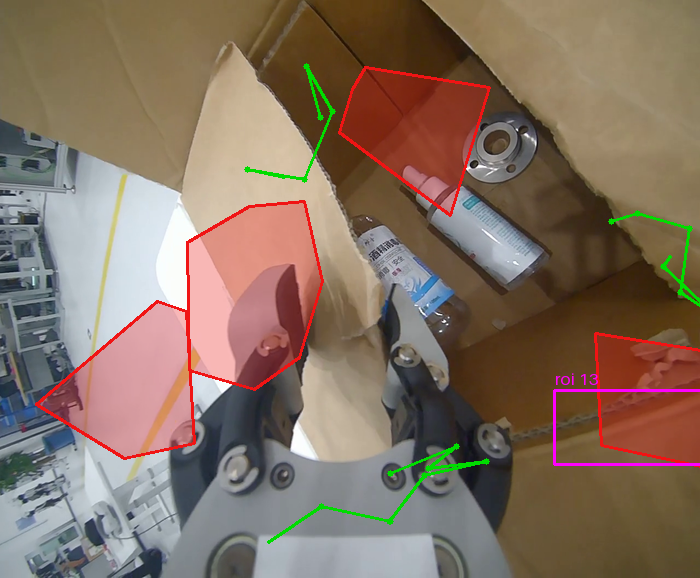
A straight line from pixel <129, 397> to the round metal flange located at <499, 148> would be 11.4 feet long.
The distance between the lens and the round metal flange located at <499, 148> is 0.7 feet.
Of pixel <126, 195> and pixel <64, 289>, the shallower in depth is pixel <126, 195>.
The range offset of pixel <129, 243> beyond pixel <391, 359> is 6.2 feet.
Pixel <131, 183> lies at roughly 6.0 feet from the camera.
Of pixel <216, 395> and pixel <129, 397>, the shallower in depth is pixel <216, 395>.
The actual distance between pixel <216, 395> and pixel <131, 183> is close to 5.4 feet.
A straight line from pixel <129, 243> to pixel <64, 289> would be 8.4 feet long.
